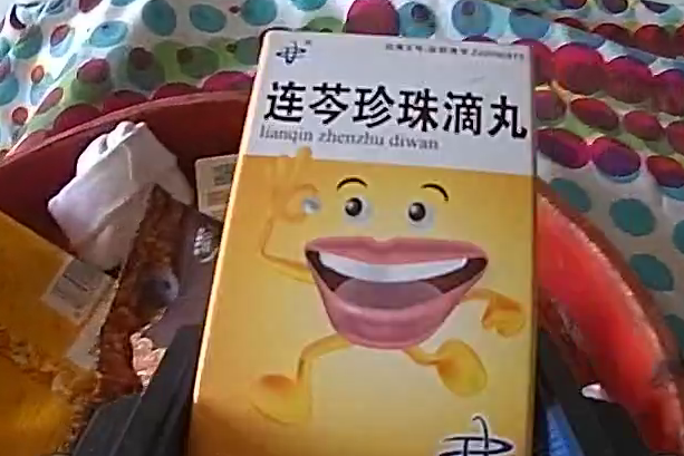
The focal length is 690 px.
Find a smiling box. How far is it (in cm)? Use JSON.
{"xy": [363, 389], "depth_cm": 9.5}
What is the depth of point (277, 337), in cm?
9.9
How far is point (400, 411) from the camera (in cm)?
9.3
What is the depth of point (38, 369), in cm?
22.6
